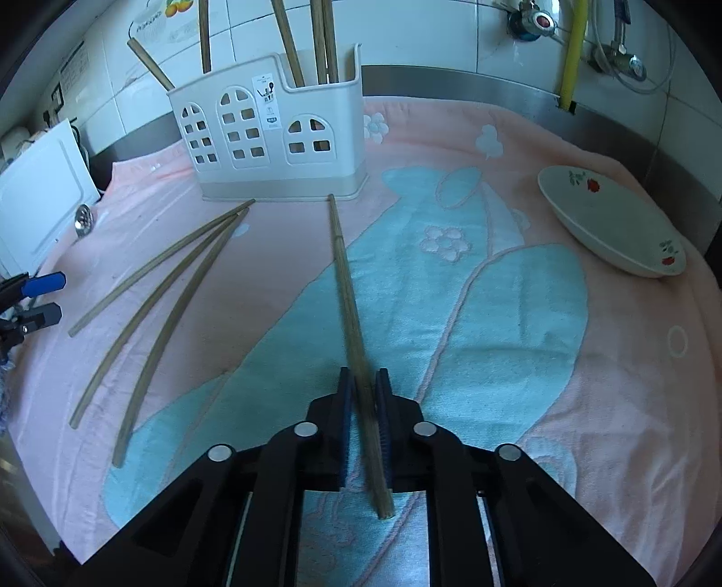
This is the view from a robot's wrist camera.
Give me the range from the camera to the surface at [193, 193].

28.9 centimeters

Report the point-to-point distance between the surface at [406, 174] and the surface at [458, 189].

5.8 centimeters

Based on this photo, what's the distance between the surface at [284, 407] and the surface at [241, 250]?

13.3 centimeters

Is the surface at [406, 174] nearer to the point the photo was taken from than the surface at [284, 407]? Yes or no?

no

